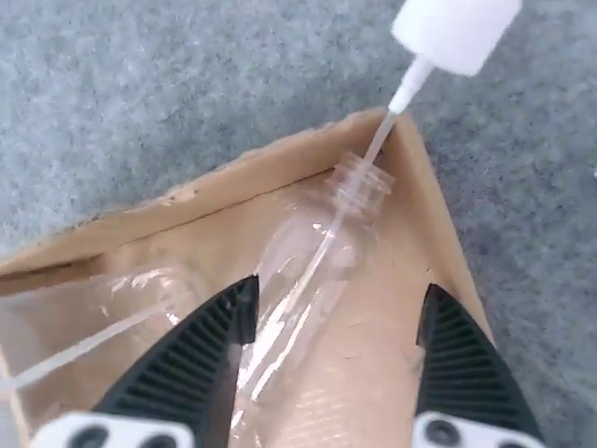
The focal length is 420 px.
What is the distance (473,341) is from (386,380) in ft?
0.262

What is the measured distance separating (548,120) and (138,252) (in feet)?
0.601

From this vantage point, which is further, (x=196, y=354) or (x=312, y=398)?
(x=312, y=398)

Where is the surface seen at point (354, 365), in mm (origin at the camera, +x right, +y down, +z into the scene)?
(20, 60, 178)

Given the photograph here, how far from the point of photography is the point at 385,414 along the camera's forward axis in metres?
0.176

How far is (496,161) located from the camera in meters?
0.159

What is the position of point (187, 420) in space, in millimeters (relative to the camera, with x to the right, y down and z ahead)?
(-23, 38, 81)

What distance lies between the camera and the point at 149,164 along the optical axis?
20.0 cm

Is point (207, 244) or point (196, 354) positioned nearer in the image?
point (196, 354)

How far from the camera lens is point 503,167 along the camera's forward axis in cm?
15.9

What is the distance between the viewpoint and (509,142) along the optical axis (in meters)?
0.159

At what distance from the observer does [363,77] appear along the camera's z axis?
17.5cm

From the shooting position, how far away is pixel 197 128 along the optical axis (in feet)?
0.633

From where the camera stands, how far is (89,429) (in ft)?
0.242

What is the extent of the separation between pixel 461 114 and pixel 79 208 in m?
0.183

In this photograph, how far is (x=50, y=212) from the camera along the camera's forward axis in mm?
215

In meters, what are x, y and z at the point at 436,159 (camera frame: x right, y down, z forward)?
(0.050, -0.025, 0.164)

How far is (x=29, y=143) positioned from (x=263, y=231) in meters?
0.135

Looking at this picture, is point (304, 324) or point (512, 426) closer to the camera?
point (512, 426)

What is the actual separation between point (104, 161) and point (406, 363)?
0.168 meters

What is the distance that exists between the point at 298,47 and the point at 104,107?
100mm
